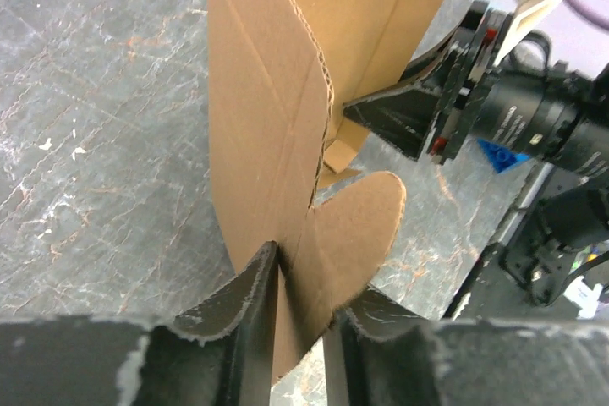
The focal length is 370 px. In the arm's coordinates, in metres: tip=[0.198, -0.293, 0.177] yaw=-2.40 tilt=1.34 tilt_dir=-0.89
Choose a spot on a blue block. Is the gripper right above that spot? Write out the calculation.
Blue block: pixel (504, 160)
Where the gripper would land: (298, 249)
Gap right in the picture ≈ 0.290 m
Gap up in the picture ≈ 0.183 m
Picture right, in the arm's axes = (cos(yaw), sin(yaw)) = (cos(-2.40), sin(-2.40)) = (-0.737, -0.675)
Picture up, in the arm's axes = (-sin(yaw), cos(yaw)) = (0.675, -0.737)
Move = gap right × picture right + gap up × picture up = 0.290 × (-0.737, -0.675) + 0.183 × (0.675, -0.737) = (-0.090, -0.331) m
Goal = tip + move = (0.198, -0.293) + (-0.090, -0.331) = (0.108, -0.624) m
Length of the move = √((-0.090)² + (-0.331)²) = 0.343 m
Lined up (within 0.02 m)? 0.343 ≥ 0.02, so no
